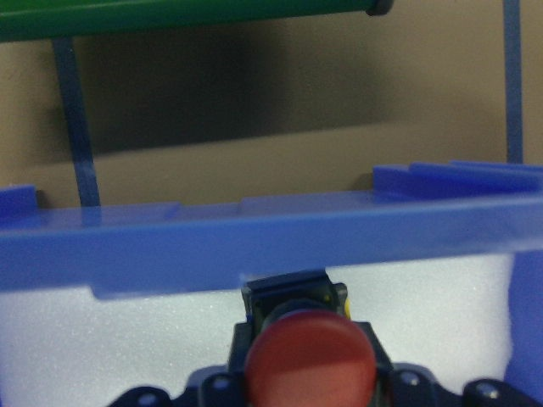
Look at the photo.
### how far away is the spot at <81, 134> from the camera in this shot
In cm, please. Just the number.
20.3

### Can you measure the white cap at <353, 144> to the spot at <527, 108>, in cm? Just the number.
no white cap in this image

### The spot at <257, 309> to the spot at <394, 45>, how far, in cm? Just the number.
15.6

### How far is the spot at <210, 107> located from the red cap at <310, 361>, in cm? Just the number.
14.0

